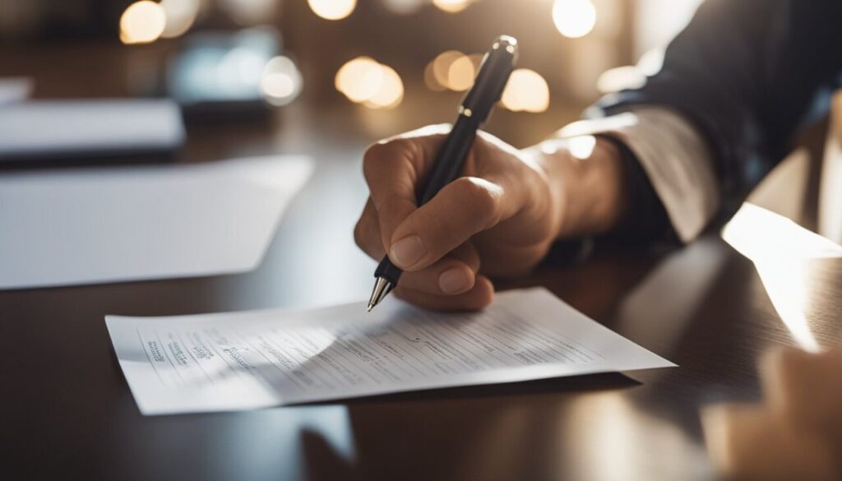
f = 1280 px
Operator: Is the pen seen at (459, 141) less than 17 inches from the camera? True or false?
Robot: False
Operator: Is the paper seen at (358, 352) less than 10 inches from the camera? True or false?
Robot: False
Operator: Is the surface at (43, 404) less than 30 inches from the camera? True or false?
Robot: True
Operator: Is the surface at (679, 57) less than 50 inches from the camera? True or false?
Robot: True
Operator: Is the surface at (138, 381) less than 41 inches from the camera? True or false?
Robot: True
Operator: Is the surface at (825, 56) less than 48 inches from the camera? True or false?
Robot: True
